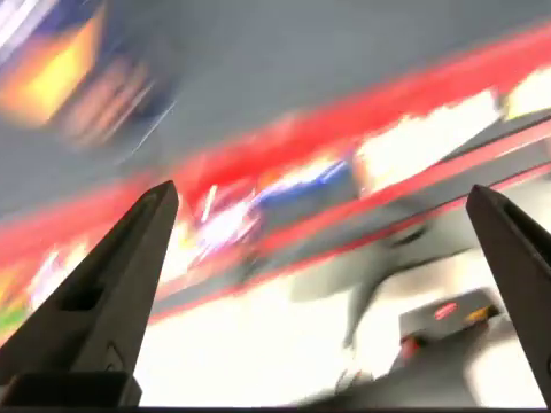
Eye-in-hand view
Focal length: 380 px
Query: For this image, is point (196, 73) less than 20 inches away from the camera? Write 1 for yes and 0 for no.
Result: 1
Query: What's the distance between point (263, 117) and point (169, 138)? A rough figure will do. Tell me briefly.
Result: Straight line: 3 inches.
Query: What is the depth value of point (363, 103)? A rough figure will do. Tell me briefly.
Result: About 11 inches.
